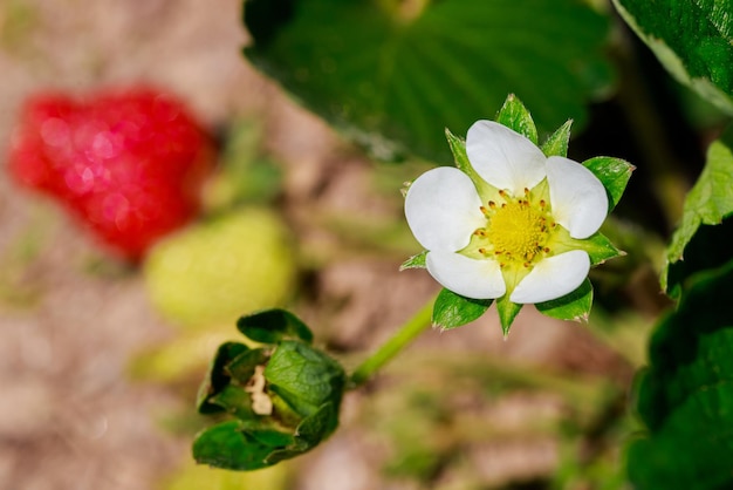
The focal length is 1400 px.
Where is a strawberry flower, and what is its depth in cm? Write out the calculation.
Pixel: (506, 219)
Edges: (405, 208), (597, 229)
Size in the image = sqrt((597 - 405)^2 + (229 - 208)^2) = 193 px
Actual size: about 2.2 cm
Distance from the camera = focal length * actual size / size in the image = 1400 * 2.2 / 193 = 16.0 cm
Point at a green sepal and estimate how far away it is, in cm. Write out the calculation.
Pixel: (231, 448)
Edges: (193, 442), (281, 448)
Size in the image = sqrt((281 - 193)^2 + (448 - 442)^2) = 88 px
Actual size: about 1.1 cm
Distance from the camera = focal length * actual size / size in the image = 1400 * 1.1 / 88 = 17.5 cm
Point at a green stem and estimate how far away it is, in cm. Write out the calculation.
Pixel: (392, 345)
Edges: (349, 387), (434, 300)
Size in the image = sqrt((434 - 349)^2 + (387 - 300)^2) = 122 px
Actual size: about 1.5 cm
Distance from the camera = focal length * actual size / size in the image = 1400 * 1.5 / 122 = 17.2 cm
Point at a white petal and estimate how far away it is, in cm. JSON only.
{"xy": [443, 209], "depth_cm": 16.2}
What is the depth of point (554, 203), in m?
0.160
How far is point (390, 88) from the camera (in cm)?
22.3
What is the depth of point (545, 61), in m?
0.222
